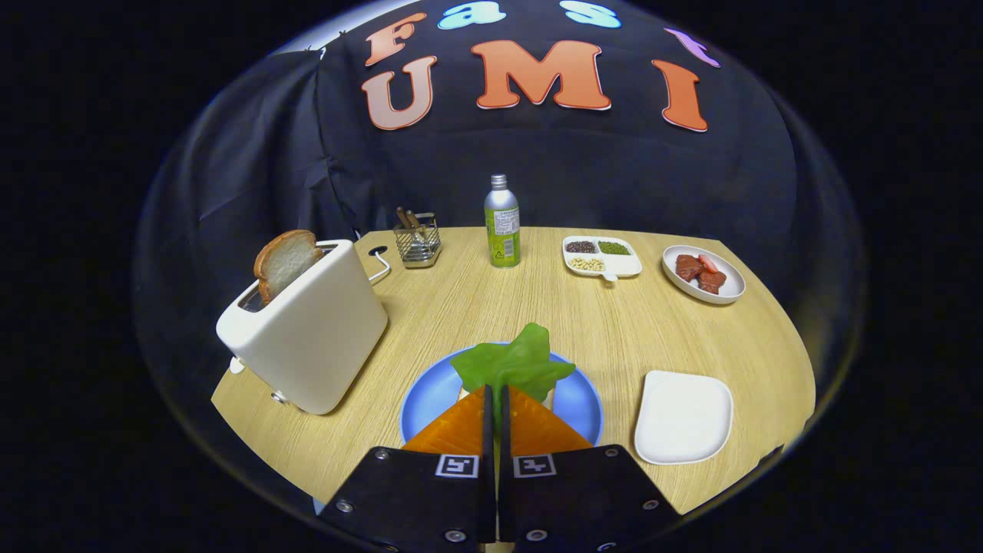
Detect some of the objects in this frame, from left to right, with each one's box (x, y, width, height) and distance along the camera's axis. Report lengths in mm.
1. white toaster: [216, 240, 172, 175], 204 mm
2. metal wire basket: [393, 213, 49, 55], 494 mm
3. blue plate: [400, 348, 203, 98], 231 mm
4. green aluminum bottle: [484, 174, 36, 94], 422 mm
5. white divided dish: [561, 236, 81, 45], 456 mm
6. red meat piece: [675, 254, 30, 28], 418 mm
7. red meat piece: [698, 271, 28, 24], 367 mm

